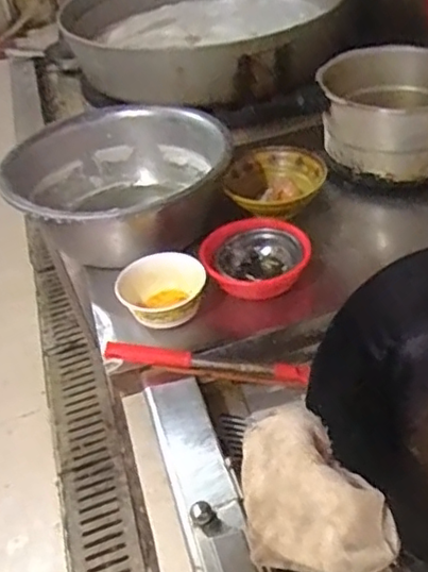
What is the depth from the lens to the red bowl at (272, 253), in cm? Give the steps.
Edges: (198, 258), (311, 258)
Actual size across the view ≈ 19.0 cm
Size in pixels = 311 - 198 = 113 px
Focal length ≈ 650 px
Depth = focal length · actual size / size in pixels = 650 · 19.0 / 113 = 109.3 cm
